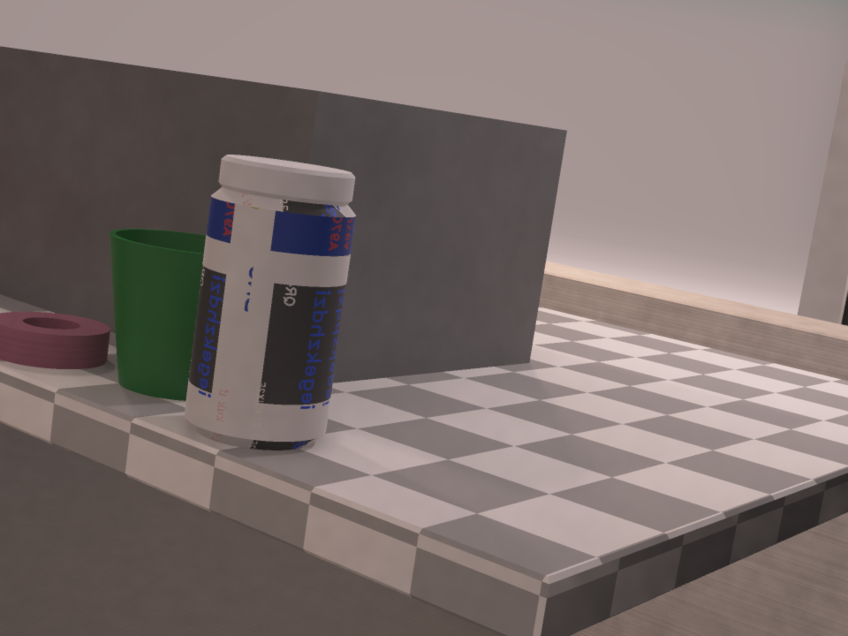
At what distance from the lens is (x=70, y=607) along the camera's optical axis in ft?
7.622

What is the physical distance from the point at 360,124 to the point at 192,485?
249 millimetres

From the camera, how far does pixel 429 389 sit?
80.3cm

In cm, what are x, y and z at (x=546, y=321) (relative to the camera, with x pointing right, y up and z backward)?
(11.0, -0.4, -117.3)

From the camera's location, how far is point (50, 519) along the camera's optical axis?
9.034 feet

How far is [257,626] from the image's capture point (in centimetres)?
235.9

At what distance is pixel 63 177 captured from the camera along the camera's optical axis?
0.862 meters

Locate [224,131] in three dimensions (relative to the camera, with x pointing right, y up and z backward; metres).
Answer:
(-0.117, 0.110, -0.766)

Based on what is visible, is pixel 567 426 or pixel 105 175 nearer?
pixel 567 426

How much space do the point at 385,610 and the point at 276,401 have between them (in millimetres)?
1994

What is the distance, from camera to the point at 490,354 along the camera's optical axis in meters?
0.908

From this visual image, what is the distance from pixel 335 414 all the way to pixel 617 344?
17.76 inches

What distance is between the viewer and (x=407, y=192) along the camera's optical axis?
2.620 ft

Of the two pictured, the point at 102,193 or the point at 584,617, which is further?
the point at 102,193

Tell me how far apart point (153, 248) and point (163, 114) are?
16.8 cm

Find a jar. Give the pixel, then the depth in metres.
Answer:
(270, 303), 0.594 metres

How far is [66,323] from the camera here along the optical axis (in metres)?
0.754

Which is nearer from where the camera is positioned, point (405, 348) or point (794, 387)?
point (405, 348)
